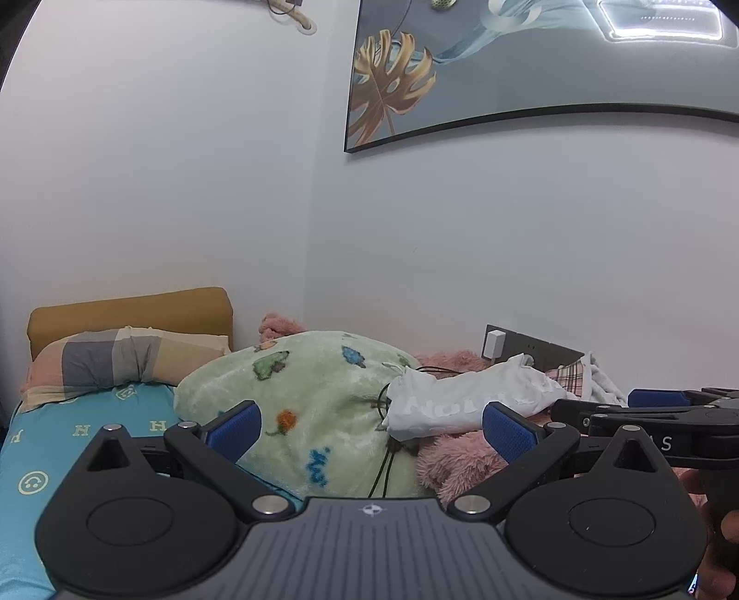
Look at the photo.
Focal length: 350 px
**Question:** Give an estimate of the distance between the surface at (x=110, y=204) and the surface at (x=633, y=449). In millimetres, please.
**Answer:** The distance is about 1433 millimeters.

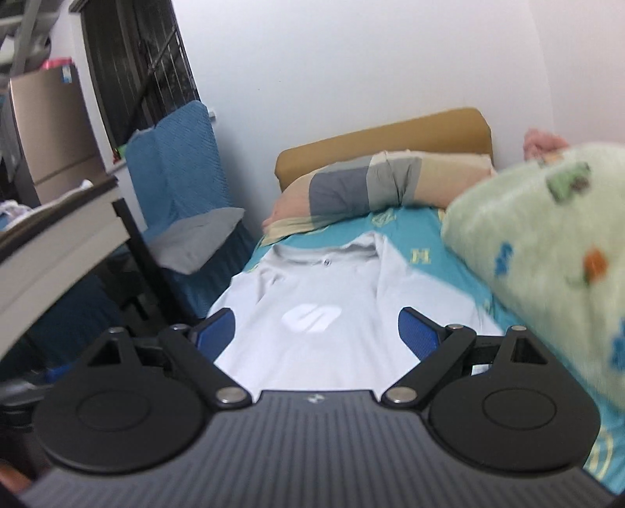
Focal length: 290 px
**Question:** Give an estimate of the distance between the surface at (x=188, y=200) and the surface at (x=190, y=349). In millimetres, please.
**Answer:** The distance is about 1251 millimeters.

